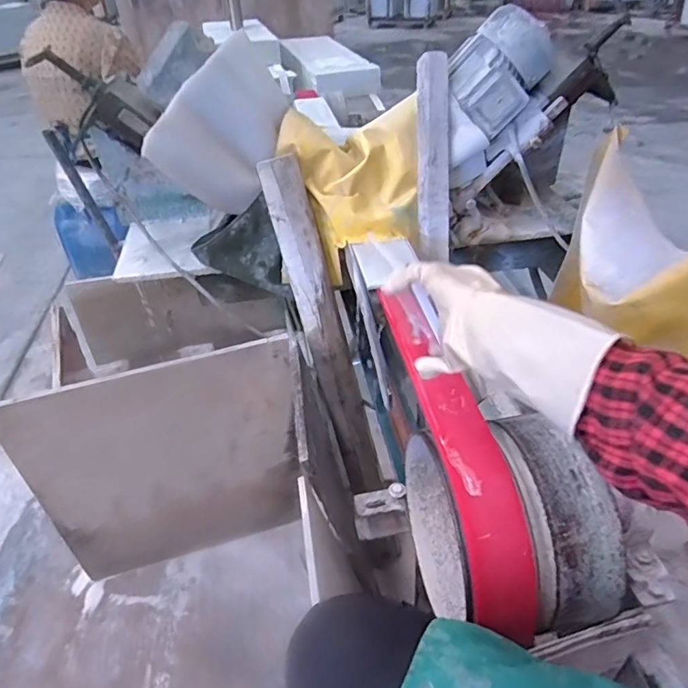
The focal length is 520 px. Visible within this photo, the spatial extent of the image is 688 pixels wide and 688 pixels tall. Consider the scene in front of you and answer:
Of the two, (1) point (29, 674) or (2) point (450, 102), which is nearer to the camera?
(2) point (450, 102)

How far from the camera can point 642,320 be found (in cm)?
87.2

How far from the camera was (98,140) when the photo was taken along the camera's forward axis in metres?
1.088

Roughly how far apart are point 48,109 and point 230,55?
1227 millimetres

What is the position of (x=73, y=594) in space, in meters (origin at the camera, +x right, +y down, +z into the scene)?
(-0.642, 0.595, 1.230)

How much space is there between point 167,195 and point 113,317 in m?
0.665

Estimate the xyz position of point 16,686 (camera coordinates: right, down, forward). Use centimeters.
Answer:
(-68.8, 72.0, 108.7)

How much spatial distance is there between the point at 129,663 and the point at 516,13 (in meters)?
1.502

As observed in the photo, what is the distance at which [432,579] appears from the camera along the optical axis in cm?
76.1

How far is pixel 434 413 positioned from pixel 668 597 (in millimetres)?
381

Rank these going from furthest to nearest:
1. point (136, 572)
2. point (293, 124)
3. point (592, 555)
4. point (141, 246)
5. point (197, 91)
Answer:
point (136, 572) > point (141, 246) > point (293, 124) > point (197, 91) > point (592, 555)

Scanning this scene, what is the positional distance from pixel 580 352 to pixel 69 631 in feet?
4.261

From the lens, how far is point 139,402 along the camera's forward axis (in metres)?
1.013

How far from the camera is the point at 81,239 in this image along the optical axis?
1.968m

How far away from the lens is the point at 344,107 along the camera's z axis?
1.851 metres

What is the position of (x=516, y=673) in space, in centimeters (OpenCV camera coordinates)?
(13.0, 24.8, 39.1)

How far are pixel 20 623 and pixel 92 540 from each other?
269mm

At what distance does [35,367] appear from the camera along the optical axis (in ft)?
6.007

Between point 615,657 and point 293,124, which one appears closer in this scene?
point 615,657

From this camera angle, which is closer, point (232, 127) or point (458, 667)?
point (458, 667)

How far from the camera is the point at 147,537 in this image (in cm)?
122.9

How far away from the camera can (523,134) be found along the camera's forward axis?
39.84 inches

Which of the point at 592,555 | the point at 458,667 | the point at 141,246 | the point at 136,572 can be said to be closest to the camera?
the point at 458,667
